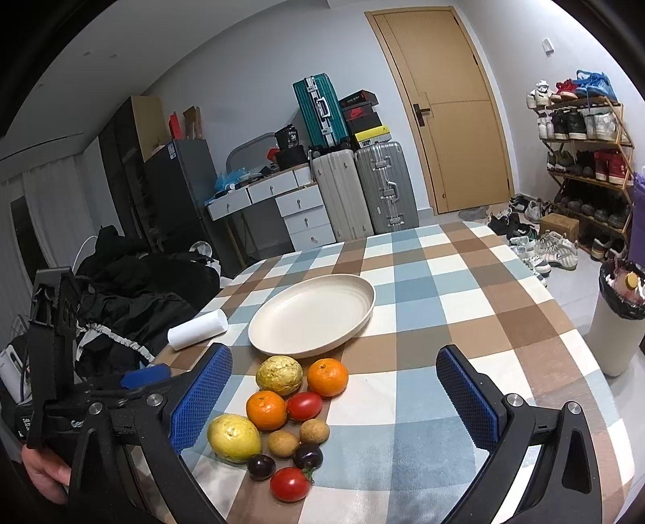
I need the actual distance from the spot at (477, 187) to the spot at (430, 429), not the on-screen one. Use mm. 2524 millimeters
What's the camera depth reading for the spot at (269, 178)? Use mm. 1766 millimeters
How far back from the lens is the white paper roll? Use mm. It may not be in the frame, in which case answer can't see it. 404 millimeters
Find an empty cream plate. Give the pixel, then the depth in mm. It may not be in the frame, in which case answer can't see it. (313, 314), 388 millimeters
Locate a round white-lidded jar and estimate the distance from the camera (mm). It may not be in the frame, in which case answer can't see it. can't see it
